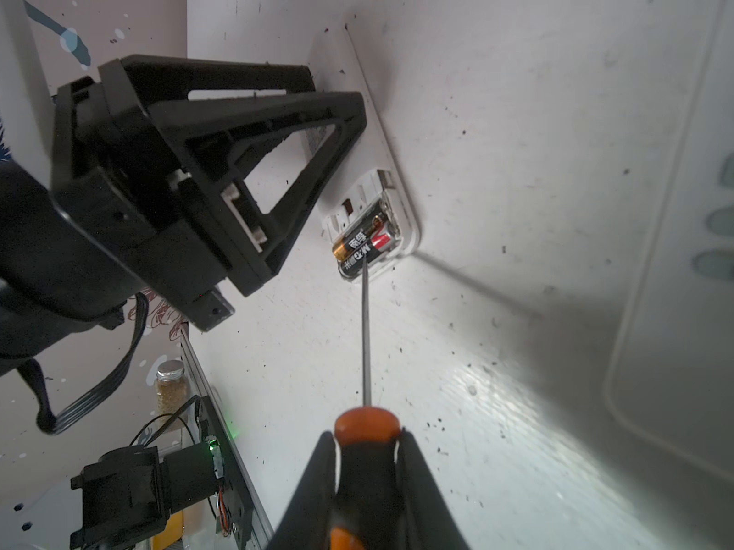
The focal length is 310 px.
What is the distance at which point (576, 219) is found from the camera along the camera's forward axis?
0.295 feet

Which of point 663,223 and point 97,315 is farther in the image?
point 97,315

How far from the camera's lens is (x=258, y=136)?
0.11m

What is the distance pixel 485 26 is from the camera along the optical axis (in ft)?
0.35

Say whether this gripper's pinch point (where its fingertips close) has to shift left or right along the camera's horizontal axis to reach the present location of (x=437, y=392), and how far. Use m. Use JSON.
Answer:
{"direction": "right", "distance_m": 0.032}

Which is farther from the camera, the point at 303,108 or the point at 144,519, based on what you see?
the point at 144,519

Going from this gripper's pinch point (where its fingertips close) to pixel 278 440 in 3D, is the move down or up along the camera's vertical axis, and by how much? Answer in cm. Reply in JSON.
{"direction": "down", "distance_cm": 8.9}

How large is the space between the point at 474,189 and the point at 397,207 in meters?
0.04

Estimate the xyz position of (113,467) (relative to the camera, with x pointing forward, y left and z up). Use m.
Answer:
(0.331, 0.270, -0.192)

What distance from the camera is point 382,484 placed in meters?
0.07

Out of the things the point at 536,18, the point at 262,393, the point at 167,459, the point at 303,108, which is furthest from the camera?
the point at 167,459

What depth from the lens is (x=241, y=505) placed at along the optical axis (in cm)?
34.2

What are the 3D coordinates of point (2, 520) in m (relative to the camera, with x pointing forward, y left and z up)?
(0.273, 0.319, -0.201)

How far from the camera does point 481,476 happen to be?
0.12 meters

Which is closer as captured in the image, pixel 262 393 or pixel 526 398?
pixel 526 398

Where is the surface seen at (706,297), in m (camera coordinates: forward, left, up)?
(0.062, -0.068, -0.004)

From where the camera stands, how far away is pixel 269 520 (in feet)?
1.01

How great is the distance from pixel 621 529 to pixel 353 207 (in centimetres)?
14.1

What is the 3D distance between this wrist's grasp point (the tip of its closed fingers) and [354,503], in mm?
28

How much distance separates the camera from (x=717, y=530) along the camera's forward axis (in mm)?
73

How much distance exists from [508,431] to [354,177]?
118 millimetres

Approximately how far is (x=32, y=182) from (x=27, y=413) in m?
0.69

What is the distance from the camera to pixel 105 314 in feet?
0.43

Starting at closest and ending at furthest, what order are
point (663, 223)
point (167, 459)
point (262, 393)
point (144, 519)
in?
1. point (663, 223)
2. point (262, 393)
3. point (144, 519)
4. point (167, 459)

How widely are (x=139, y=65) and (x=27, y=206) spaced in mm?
68

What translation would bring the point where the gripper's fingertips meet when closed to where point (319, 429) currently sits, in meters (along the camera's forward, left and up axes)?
(0.123, 0.032, -0.052)
